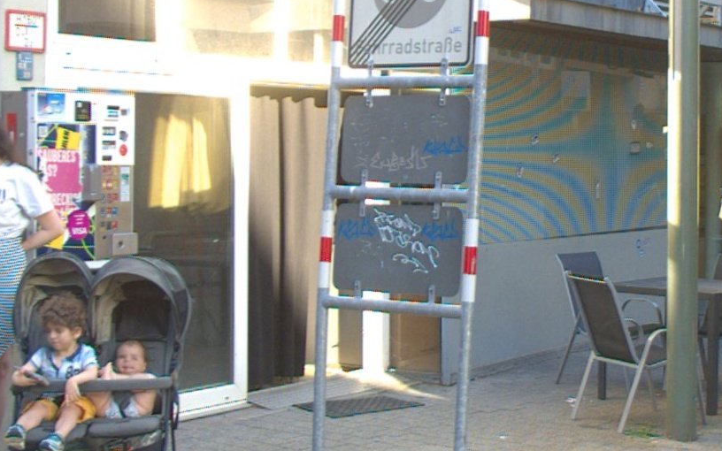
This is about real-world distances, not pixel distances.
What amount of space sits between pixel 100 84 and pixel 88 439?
263cm

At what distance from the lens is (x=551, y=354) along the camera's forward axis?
36.5 ft

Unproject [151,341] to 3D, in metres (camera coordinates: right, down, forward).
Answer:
(-0.93, 0.50, 6.58)

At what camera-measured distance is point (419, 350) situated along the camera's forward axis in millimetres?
10146

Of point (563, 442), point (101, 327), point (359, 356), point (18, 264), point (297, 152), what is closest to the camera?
point (101, 327)

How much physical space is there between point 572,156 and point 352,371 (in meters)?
2.68

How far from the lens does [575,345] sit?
33.0ft

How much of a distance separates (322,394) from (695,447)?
2645 mm

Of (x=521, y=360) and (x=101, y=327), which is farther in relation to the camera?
(x=521, y=360)

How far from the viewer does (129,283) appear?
21.7 feet

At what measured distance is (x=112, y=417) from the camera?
247 inches

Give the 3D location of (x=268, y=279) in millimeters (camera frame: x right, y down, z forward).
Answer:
(-599, 341, 9516)

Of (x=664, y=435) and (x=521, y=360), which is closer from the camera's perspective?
(x=664, y=435)

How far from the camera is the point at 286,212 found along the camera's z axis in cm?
978

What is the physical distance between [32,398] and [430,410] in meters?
3.08

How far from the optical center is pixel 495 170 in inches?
412

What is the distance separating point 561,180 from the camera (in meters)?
11.3

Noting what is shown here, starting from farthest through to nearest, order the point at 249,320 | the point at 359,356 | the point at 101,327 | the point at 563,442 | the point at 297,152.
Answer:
the point at 359,356, the point at 297,152, the point at 249,320, the point at 563,442, the point at 101,327

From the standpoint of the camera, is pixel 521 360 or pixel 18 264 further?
pixel 521 360

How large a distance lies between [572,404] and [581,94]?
315 centimetres

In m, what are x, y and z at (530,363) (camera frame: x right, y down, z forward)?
(1.30, 1.02, 10.97)

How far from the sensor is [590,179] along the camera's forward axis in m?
11.7

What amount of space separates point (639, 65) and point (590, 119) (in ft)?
3.65
